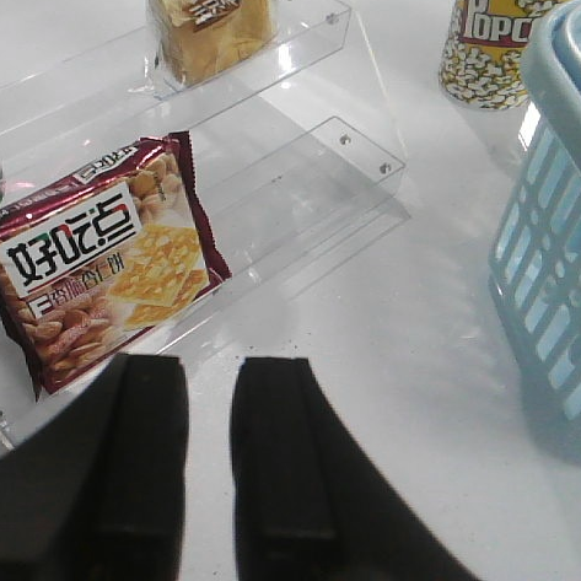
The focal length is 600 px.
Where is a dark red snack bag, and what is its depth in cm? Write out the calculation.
Pixel: (91, 261)
Opposite edges: (0, 315), (197, 199)
Size in the image = sqrt((197 - 0)**2 + (315 - 199)**2) = 229 px
True size ~ 13.3 cm
Depth = focal length * true size / size in the image = 600 * 13.3 / 229 = 34.8 cm
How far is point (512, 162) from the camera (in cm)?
51.1
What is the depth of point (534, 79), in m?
0.30
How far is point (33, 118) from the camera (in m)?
0.56
